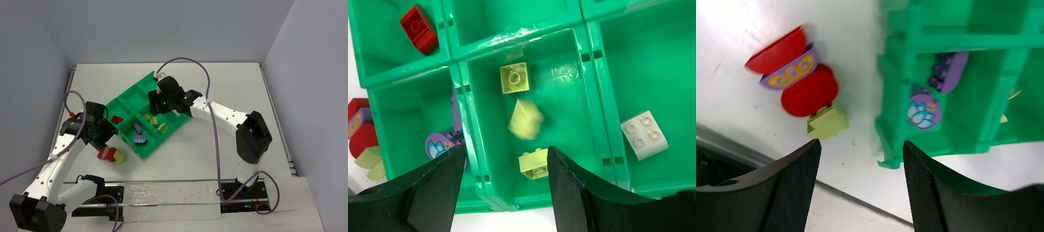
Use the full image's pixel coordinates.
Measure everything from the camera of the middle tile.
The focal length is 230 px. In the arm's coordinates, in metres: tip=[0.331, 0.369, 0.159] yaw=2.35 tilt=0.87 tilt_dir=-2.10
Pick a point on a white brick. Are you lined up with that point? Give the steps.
White brick: pixel (642, 134)
Spot straight below the gripper: (544, 132)
Offset right in the image ≈ 0.104 m
Offset up in the image ≈ 0.003 m
Image right, in the arm's axes = (cos(yaw), sin(yaw)) = (cos(2.35), sin(2.35)) = (-0.703, 0.711)
Image up, in the arm's axes = (-sin(yaw), cos(yaw)) = (-0.711, -0.703)
Move = offset right × image right + offset up × image up = 0.104 × (-0.703, 0.711) + 0.003 × (-0.711, -0.703) = (-0.075, 0.072) m
Goal = tip + move = (0.331, 0.369) + (-0.075, 0.072) = (0.256, 0.441) m
Distance to move = √((-0.075)² + 0.072²) = 0.104 m
Lined up (within 0.02 m)? 0.104 ≥ 0.02, so no
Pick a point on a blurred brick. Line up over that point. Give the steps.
Blurred brick: pixel (526, 119)
Spot straight below the gripper: (544, 132)
Offset right in the image ≈ -0.012 m
Offset up in the image ≈ 0.018 m
Image right, in the arm's axes = (cos(yaw), sin(yaw)) = (cos(2.35), sin(2.35)) = (-0.703, 0.711)
Image up, in the arm's axes = (-sin(yaw), cos(yaw)) = (-0.711, -0.703)
Move = offset right × image right + offset up × image up = -0.012 × (-0.703, 0.711) + 0.018 × (-0.711, -0.703) = (-0.004, -0.021) m
Goal = tip + move = (0.331, 0.369) + (-0.004, -0.021) = (0.327, 0.348) m
Distance to move = √((-0.004)² + (-0.021)²) = 0.021 m
Lined up before the move (within 0.02 m)? 0.021 ≥ 0.02, so no
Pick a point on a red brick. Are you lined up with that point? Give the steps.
Red brick: pixel (419, 28)
Spot straight below the gripper: (544, 132)
Offset right in the image ≈ -0.154 m
Offset up in the image ≈ 0.133 m
Image right, in the arm's axes = (cos(yaw), sin(yaw)) = (cos(2.35), sin(2.35)) = (-0.703, 0.711)
Image up, in the arm's axes = (-sin(yaw), cos(yaw)) = (-0.711, -0.703)
Move = offset right × image right + offset up × image up = -0.154 × (-0.703, 0.711) + 0.133 × (-0.711, -0.703) = (0.014, -0.203) m
Goal = tip + move = (0.331, 0.369) + (0.014, -0.203) = (0.345, 0.166) m
Distance to move = √(0.014² + (-0.203)²) = 0.203 m
Lined up (within 0.02 m)? 0.203 ≥ 0.02, so no
